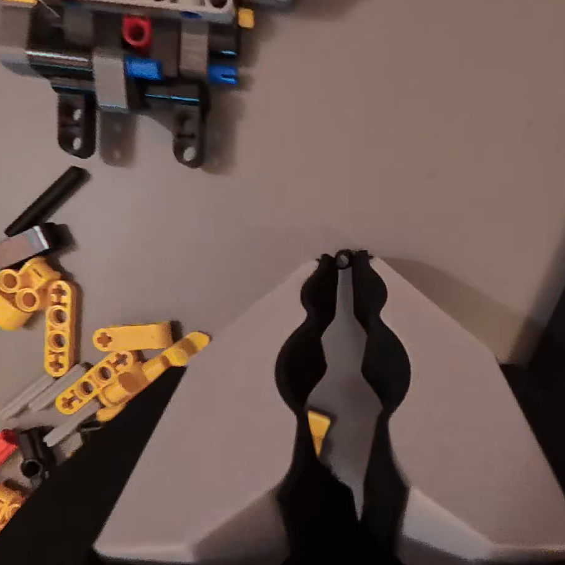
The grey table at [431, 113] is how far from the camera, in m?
approximately 0.153 meters
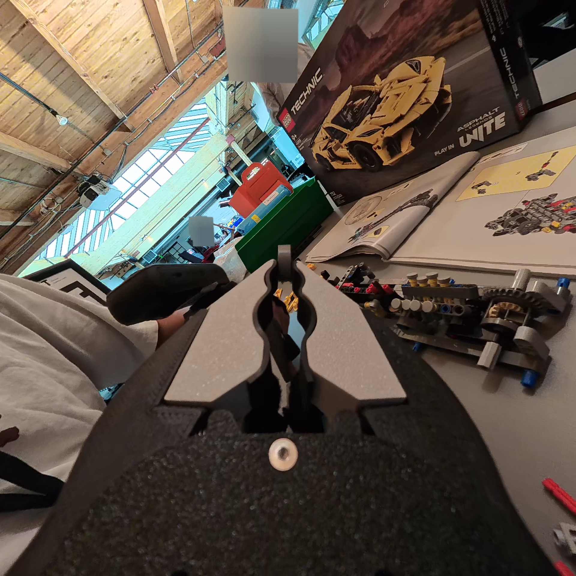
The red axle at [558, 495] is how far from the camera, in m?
approximately 0.096 meters
